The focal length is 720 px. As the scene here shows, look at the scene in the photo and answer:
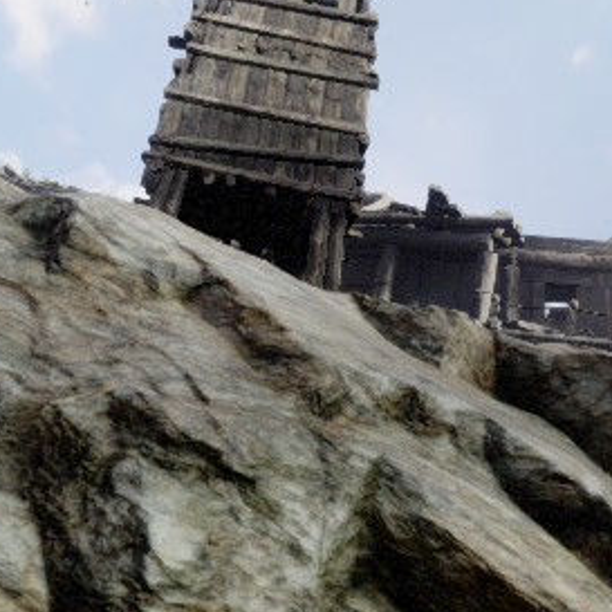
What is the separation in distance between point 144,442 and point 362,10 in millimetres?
12699

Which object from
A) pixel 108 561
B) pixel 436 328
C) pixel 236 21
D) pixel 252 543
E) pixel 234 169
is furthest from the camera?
pixel 236 21

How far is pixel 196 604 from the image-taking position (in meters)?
2.81

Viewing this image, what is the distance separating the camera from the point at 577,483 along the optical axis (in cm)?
411

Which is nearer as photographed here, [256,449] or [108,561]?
[108,561]

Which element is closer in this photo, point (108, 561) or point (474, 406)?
point (108, 561)

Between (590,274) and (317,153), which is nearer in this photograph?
(317,153)

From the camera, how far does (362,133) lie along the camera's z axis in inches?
500

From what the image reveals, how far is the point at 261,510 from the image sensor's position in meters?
3.16

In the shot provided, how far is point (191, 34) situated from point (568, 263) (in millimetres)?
11282

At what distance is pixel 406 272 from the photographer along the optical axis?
20674mm

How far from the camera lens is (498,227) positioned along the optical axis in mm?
17827

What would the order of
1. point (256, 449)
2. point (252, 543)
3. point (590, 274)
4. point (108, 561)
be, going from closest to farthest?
point (108, 561) → point (252, 543) → point (256, 449) → point (590, 274)

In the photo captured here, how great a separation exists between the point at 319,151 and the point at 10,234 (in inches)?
356

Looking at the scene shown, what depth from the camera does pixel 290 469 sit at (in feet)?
11.1

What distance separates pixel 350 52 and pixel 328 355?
1046cm

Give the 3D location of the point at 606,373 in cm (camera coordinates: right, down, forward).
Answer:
(230, 47, 645)

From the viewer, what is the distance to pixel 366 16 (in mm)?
13496

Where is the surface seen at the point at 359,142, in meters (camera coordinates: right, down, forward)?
(0.88, -2.92, 12.74)

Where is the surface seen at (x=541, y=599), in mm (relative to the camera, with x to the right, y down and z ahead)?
(944, 1208, 3532)

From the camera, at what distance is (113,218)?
4.49 meters

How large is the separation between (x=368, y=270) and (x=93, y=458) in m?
18.5

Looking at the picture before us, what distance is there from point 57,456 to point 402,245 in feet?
53.0
